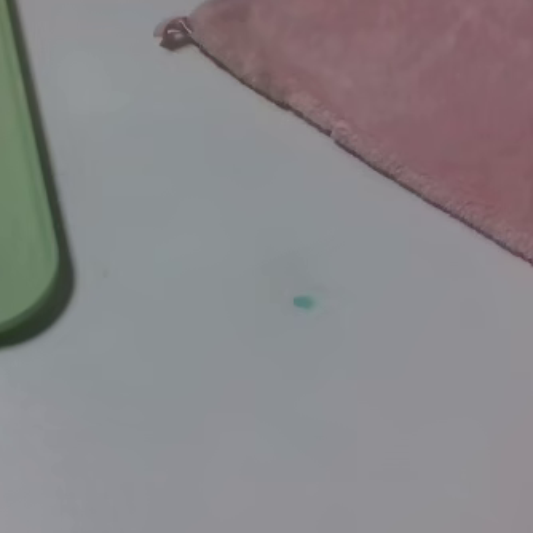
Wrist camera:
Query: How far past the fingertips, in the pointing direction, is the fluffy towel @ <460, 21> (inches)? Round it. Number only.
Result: 16
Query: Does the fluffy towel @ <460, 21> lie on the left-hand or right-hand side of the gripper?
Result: right
